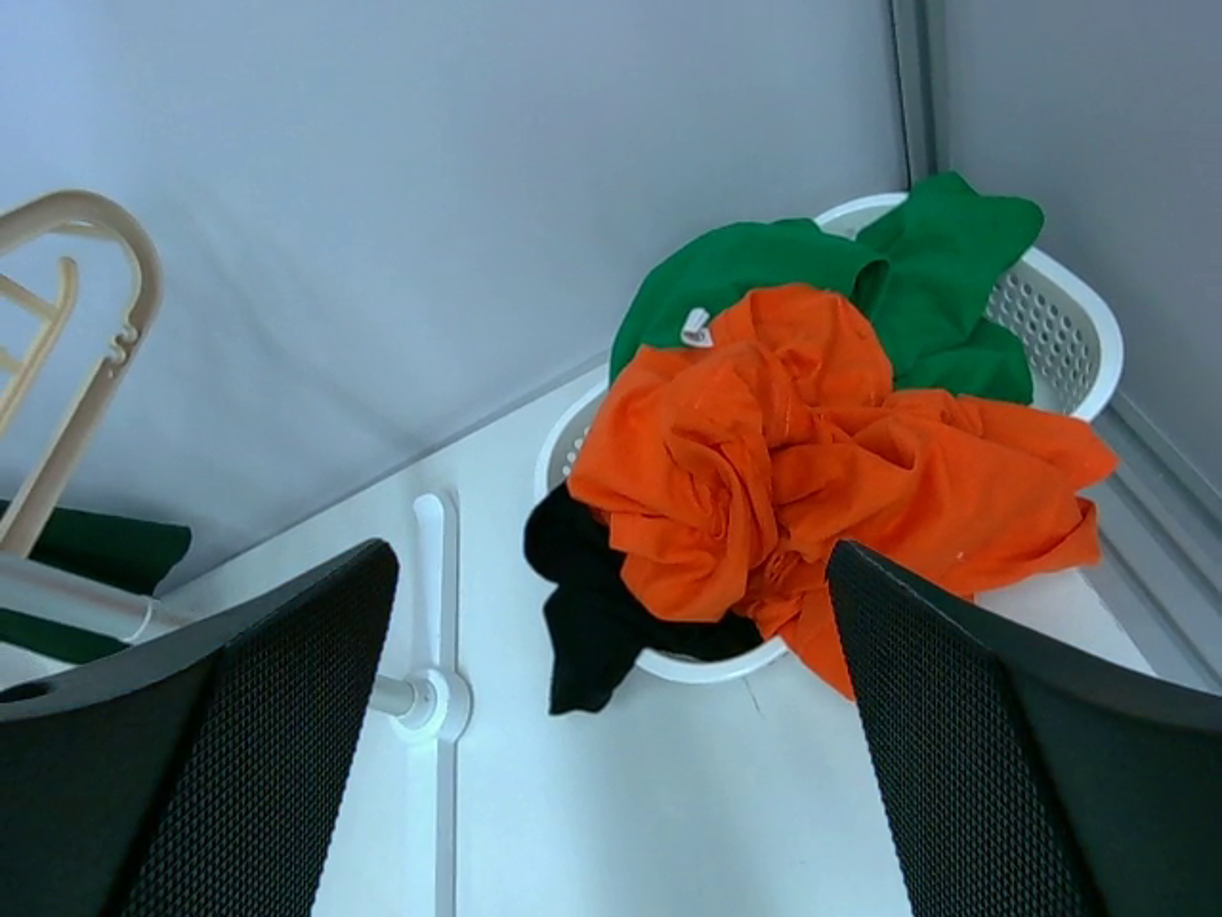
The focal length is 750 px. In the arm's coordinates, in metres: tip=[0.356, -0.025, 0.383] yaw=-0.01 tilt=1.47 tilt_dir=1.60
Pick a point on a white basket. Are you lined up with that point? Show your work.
White basket: pixel (1066, 325)
Going straight down, the gripper lands at: (873, 807)
Gap right in the image ~ 0.172 m
Gap up in the image ~ 0.253 m
Image right, in the arm's axes = (cos(yaw), sin(yaw)) = (cos(-0.01), sin(-0.01)) = (1.000, -0.010)
Image up, in the arm's axes = (-sin(yaw), cos(yaw)) = (0.010, 1.000)
Move = gap right * image right + gap up * image up = 0.172 * (1.000, -0.010) + 0.253 * (0.010, 1.000) = (0.175, 0.251) m
Target = tip + move = (0.356, -0.025) + (0.175, 0.251) = (0.531, 0.226) m
Length of the move = sqrt(0.175**2 + 0.251**2) = 0.306 m
Lined up (within 0.02 m)? 0.306 >= 0.02, so no
